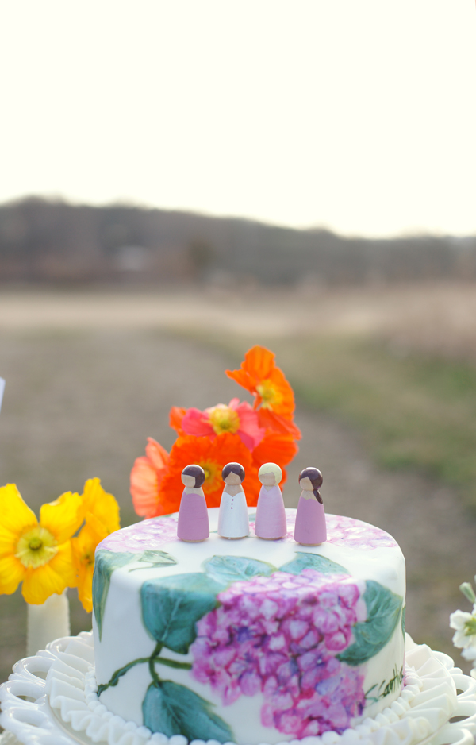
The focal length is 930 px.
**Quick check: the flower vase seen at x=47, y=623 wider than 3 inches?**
no

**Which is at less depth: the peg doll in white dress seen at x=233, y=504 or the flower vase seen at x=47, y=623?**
the peg doll in white dress

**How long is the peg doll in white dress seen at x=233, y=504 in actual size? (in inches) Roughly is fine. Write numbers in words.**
two inches

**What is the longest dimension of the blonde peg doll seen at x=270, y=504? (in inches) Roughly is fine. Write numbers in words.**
two inches

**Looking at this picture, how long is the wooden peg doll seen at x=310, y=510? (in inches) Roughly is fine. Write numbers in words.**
two inches

